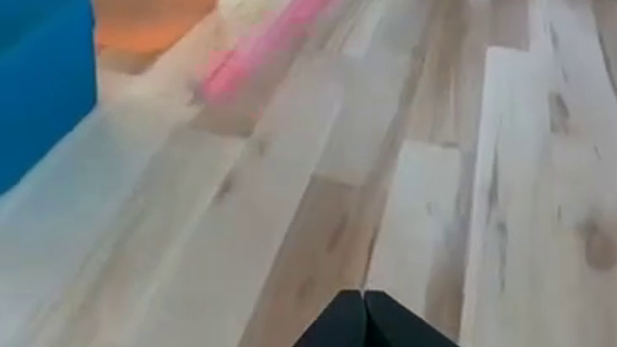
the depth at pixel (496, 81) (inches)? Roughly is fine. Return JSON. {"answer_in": 15}
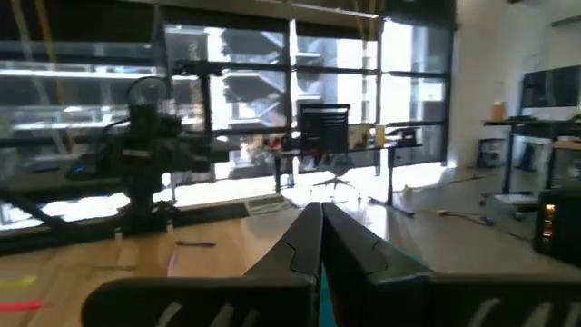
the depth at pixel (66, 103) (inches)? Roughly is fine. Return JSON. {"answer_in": 114}
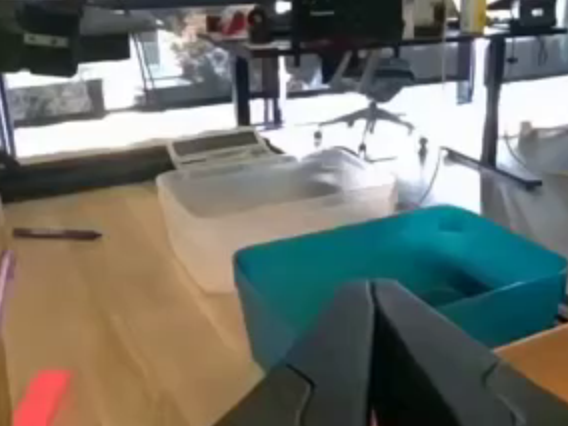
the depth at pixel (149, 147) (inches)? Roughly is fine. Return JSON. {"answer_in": 32}
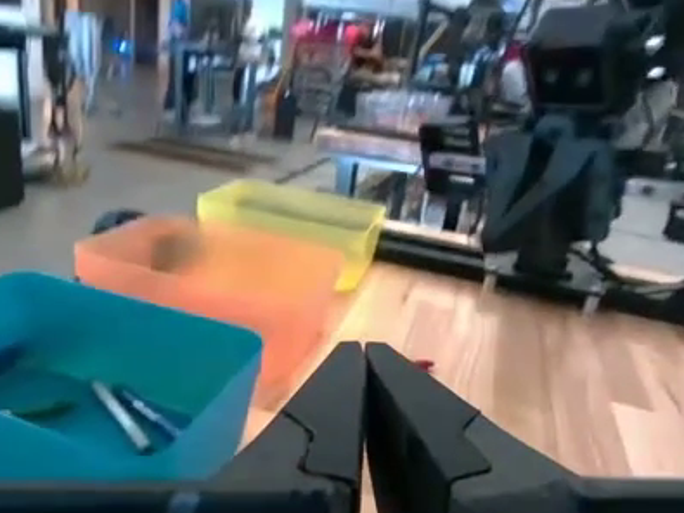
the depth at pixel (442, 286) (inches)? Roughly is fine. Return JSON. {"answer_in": 24}
